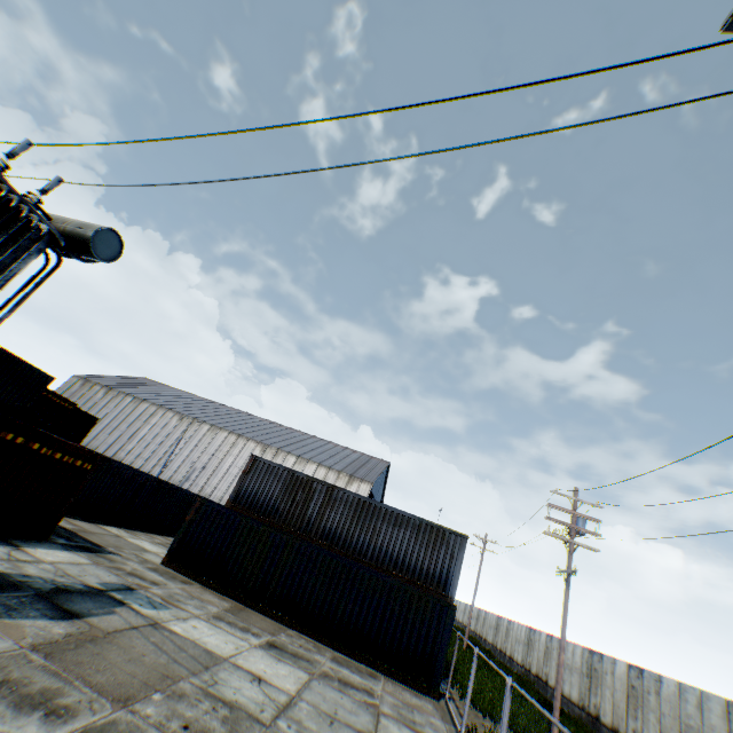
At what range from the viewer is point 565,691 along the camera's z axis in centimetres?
2220

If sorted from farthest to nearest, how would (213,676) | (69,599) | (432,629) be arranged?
(432,629) → (69,599) → (213,676)

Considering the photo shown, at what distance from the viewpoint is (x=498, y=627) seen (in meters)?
38.6

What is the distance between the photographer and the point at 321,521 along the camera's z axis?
61.2 ft

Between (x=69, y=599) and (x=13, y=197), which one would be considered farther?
(x=69, y=599)

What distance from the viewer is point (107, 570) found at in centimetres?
1188

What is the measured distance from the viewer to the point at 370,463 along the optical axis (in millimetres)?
52750

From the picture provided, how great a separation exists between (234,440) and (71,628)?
4231cm

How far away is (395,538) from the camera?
1802 cm

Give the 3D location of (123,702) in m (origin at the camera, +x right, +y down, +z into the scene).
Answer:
(-3.81, 5.26, 5.73)

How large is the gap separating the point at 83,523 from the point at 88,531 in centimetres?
162

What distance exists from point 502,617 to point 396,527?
29.9 m

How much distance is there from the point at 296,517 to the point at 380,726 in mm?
10813

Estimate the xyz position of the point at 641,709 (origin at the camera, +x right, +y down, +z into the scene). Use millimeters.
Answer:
(11837, 14741, 15750)

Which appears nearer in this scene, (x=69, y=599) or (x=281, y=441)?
(x=69, y=599)

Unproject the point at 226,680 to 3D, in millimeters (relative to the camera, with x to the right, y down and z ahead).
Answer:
(-3009, 6742, 7859)

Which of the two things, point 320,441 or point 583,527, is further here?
point 320,441

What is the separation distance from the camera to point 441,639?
1388cm

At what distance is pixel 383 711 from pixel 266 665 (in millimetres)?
3391

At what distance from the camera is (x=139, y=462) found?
4569cm

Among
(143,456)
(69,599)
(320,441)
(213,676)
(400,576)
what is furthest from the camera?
(320,441)

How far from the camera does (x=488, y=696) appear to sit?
16.1 meters

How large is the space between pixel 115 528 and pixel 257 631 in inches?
484
